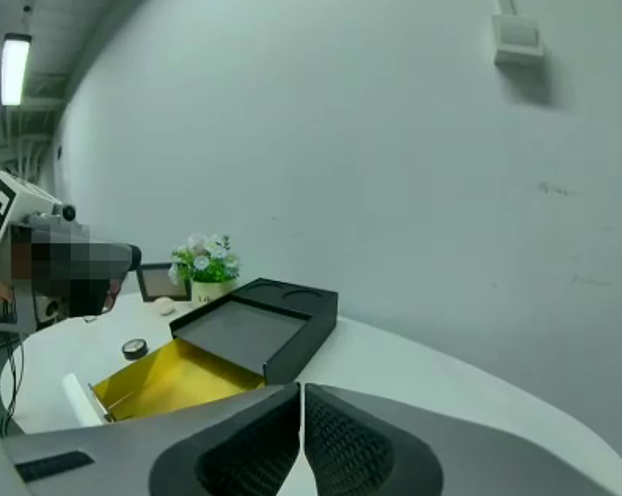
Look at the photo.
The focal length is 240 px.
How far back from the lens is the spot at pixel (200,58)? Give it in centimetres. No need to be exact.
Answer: 63 cm
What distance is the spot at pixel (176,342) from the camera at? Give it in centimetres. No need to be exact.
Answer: 35 cm
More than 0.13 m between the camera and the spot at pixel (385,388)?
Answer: yep
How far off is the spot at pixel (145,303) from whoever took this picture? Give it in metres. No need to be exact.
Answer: 0.57 m
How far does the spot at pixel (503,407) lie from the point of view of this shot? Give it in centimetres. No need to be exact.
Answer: 24 cm
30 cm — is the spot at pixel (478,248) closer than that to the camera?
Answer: nope
